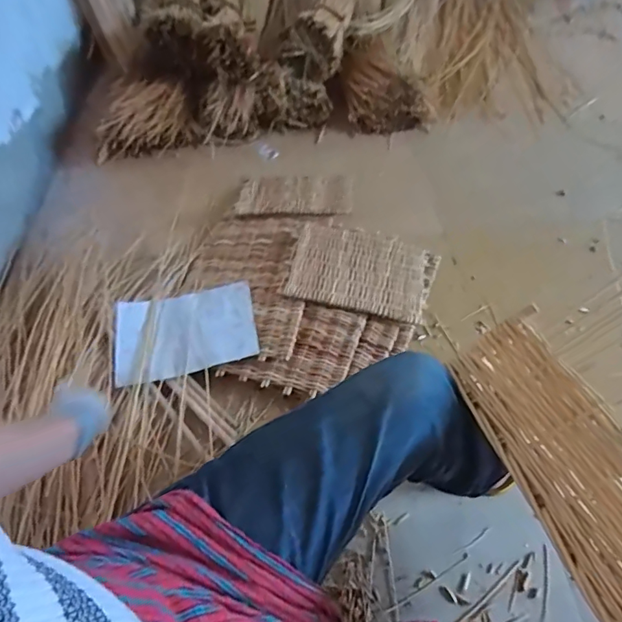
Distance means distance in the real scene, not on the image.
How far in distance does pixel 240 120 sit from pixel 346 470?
1335mm

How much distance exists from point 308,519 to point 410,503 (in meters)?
0.466

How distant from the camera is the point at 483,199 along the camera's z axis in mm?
1356

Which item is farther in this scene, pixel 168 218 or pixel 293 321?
pixel 168 218

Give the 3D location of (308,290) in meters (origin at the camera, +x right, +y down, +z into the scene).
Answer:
(-0.005, -0.047, 1.091)

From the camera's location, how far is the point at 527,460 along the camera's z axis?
50.7cm

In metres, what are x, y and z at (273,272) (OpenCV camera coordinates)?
(-0.094, -0.096, 1.166)

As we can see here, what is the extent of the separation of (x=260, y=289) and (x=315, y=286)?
5.41 inches

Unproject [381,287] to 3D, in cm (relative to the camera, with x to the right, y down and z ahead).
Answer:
(16.9, -5.6, 112.0)

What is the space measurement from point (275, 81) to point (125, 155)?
551 mm

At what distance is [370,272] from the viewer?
114.7cm

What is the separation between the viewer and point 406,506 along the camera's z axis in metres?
0.877

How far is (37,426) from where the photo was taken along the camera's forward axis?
525mm

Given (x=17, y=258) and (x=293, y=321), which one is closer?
(x=293, y=321)

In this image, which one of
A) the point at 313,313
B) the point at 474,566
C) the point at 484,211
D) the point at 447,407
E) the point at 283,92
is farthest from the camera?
the point at 283,92

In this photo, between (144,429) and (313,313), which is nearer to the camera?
(144,429)

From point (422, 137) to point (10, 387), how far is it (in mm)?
1428

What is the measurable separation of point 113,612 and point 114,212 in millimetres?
1310

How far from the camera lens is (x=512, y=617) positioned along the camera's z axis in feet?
2.496

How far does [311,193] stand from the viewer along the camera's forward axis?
135.7 cm

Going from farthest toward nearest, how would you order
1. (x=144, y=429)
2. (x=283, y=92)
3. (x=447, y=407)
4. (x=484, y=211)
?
1. (x=283, y=92)
2. (x=484, y=211)
3. (x=144, y=429)
4. (x=447, y=407)

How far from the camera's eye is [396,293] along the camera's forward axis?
3.650 feet

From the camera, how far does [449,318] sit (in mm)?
1129
